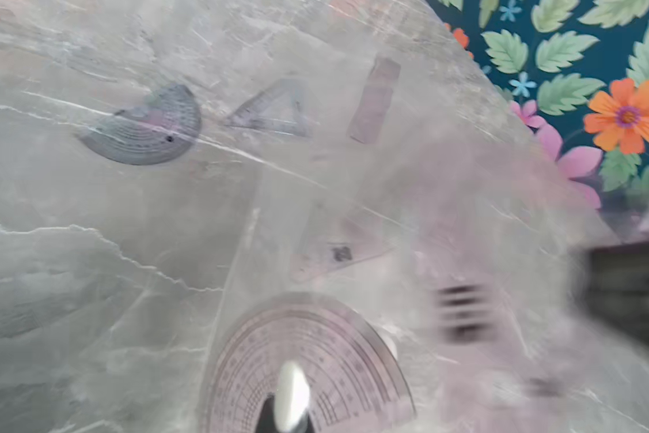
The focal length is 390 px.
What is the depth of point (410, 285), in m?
0.314
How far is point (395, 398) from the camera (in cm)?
26.1
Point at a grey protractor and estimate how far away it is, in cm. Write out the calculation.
Location: (145, 134)
Edges: (103, 156), (198, 108)
Size in pixels = sqrt((198 - 103)^2 + (156 - 108)^2) = 106 px
Real size ≈ 8.5 cm
Distance = focal length * real size / size in pixels = 390 * 8.5 / 106 = 31.3 cm
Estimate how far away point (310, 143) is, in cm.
35.3
